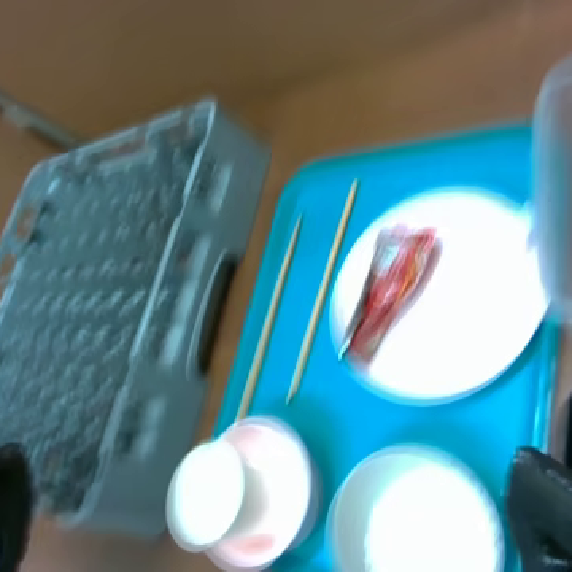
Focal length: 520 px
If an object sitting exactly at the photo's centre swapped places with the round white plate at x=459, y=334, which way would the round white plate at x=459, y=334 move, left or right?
left
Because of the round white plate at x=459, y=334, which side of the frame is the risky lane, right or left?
right
